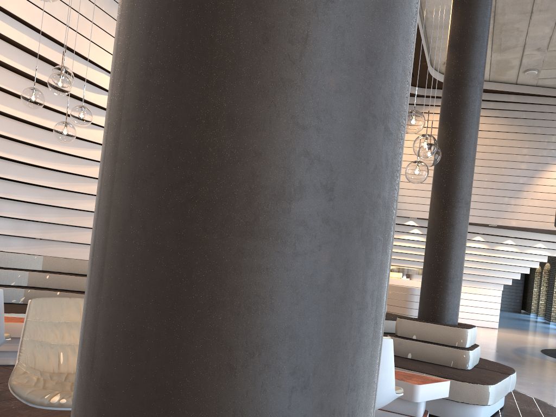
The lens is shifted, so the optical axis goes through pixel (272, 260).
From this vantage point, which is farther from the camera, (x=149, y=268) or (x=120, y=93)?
(x=120, y=93)

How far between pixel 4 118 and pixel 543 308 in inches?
910

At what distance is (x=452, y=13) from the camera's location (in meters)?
4.71

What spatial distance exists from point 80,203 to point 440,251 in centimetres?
375

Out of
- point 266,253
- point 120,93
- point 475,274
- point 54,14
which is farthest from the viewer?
point 475,274

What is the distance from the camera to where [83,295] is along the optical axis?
16.8ft

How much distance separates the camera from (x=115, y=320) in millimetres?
476

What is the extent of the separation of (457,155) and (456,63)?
2.93ft

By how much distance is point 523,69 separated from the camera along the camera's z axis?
1088 centimetres

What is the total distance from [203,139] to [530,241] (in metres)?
14.3

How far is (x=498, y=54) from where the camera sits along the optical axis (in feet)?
33.8

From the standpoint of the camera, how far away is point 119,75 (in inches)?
20.3

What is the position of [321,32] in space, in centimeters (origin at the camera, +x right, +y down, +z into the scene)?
(5, -22, 45)

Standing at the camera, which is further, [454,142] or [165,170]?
[454,142]

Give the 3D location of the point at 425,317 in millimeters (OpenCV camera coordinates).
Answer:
(1470, 552, 4583)

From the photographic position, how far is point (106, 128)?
0.54 metres

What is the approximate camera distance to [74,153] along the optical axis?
4.96 metres

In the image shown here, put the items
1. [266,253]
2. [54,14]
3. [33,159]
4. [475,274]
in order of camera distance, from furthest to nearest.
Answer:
1. [475,274]
2. [33,159]
3. [54,14]
4. [266,253]

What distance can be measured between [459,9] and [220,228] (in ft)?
16.9

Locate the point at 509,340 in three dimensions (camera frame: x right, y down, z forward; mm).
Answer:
(5233, 1779, 10589)

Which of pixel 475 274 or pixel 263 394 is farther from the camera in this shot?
pixel 475 274

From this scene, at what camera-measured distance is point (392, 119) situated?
1.70ft

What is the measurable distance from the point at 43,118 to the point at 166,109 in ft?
15.8
